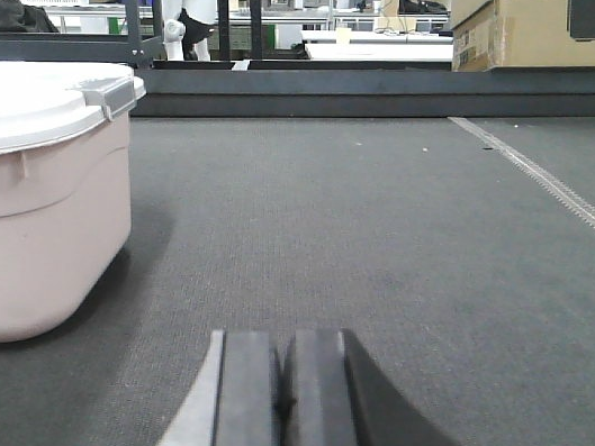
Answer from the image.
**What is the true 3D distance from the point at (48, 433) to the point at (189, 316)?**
0.126 m

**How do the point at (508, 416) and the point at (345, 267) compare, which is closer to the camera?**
the point at (508, 416)

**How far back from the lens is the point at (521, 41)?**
0.914 m

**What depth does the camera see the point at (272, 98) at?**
0.968 m

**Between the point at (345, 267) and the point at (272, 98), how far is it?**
0.567 m

